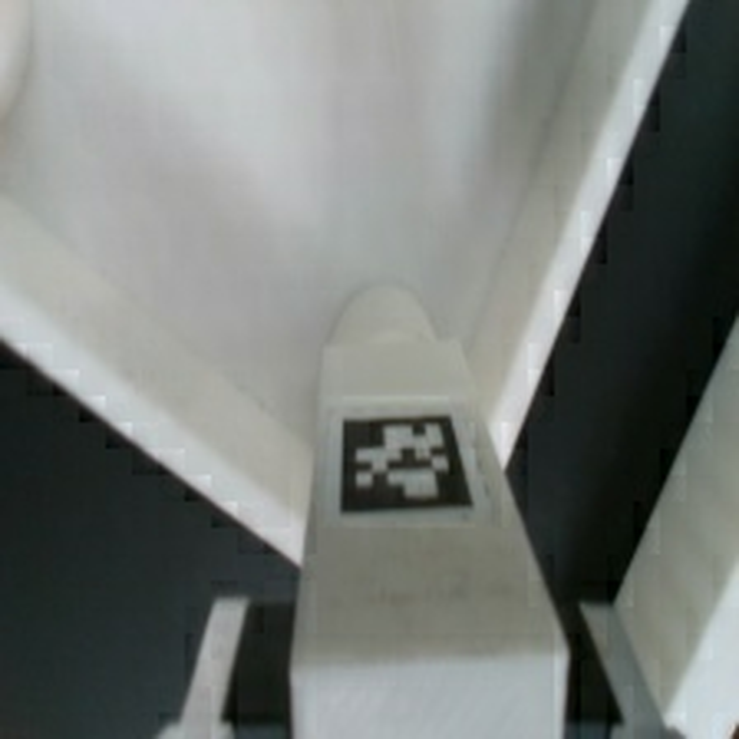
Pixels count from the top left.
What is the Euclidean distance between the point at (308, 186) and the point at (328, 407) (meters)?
0.056 meters.
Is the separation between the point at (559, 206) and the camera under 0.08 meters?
No.
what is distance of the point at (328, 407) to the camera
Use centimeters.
9.1 centimeters.
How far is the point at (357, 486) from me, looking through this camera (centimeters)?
7.7 centimeters.
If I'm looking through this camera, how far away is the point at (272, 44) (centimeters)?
13.0 centimeters.
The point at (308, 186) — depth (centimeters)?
13.7 centimeters.
